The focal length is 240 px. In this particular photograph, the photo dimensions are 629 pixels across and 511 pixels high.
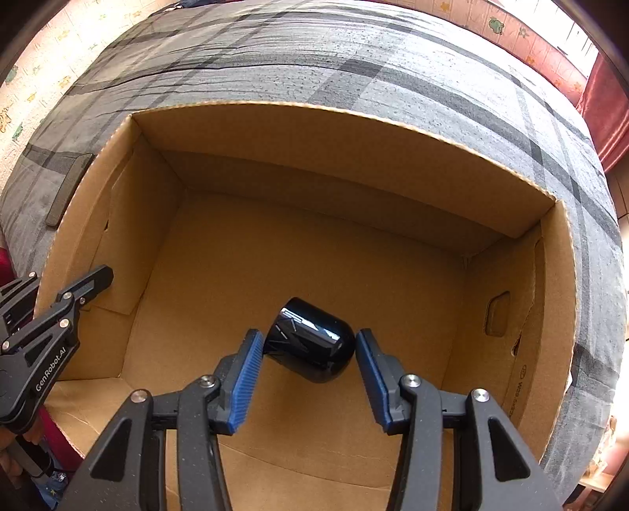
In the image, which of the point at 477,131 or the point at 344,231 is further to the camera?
the point at 477,131

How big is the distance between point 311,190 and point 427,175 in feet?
0.275

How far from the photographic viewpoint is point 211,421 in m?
0.059

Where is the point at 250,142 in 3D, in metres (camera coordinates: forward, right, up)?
(0.126, -0.035, 0.077)

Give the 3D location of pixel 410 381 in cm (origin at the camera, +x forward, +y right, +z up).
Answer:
(7.2, 3.4, -3.7)

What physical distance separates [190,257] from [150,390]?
0.134 meters

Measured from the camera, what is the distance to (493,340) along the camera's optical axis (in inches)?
4.65

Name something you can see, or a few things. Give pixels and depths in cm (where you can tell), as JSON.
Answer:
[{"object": "open cardboard box", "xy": [333, 130], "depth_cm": 10.3}, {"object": "dark phone", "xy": [68, 188]}, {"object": "glossy black cup", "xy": [314, 346], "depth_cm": 11.2}, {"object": "box floor", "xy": [275, 254], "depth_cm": 19.4}]

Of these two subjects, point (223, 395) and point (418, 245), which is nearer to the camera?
point (223, 395)

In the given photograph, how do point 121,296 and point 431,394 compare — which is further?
point 121,296

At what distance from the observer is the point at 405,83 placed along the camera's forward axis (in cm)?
25.1

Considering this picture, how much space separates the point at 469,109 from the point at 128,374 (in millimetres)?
545

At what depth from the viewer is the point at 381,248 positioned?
189 millimetres

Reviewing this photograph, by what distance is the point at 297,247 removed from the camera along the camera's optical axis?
194 millimetres

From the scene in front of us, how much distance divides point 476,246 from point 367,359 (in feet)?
0.448

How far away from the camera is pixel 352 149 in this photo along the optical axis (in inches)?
4.35

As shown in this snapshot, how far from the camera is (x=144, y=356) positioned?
17.9cm

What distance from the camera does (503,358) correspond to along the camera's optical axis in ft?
0.339
